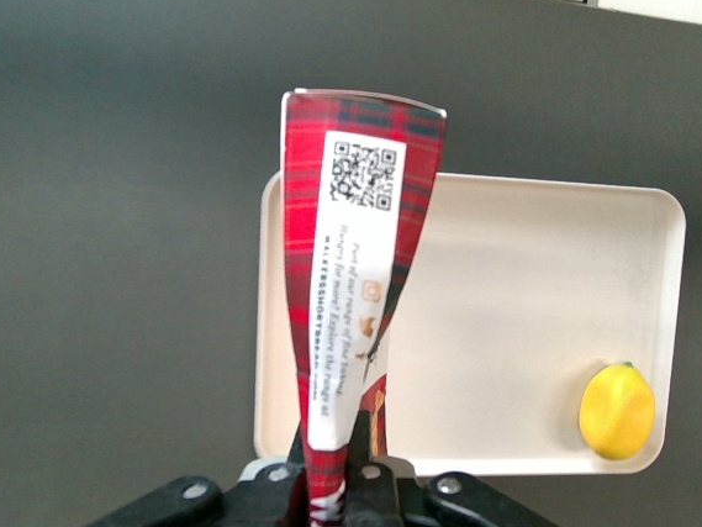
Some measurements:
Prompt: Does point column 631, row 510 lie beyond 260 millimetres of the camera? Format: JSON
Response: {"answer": true}

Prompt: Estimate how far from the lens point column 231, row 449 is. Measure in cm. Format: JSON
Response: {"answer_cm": 41.4}

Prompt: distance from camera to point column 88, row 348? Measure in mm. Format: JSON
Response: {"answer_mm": 401}

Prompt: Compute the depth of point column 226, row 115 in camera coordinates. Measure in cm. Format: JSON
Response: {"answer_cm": 40.2}

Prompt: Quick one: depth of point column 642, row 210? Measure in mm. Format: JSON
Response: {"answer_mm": 438}

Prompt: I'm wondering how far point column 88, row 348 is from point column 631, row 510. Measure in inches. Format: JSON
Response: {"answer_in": 20.6}

